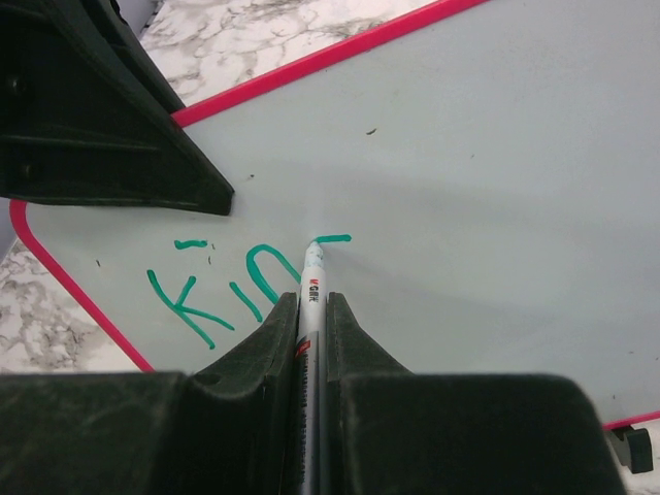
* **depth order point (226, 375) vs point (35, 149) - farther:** Point (35, 149)
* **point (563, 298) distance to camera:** 8.0 in
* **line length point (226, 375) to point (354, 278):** 4.9 in
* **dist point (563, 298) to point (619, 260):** 1.2 in
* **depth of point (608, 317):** 8.3 in
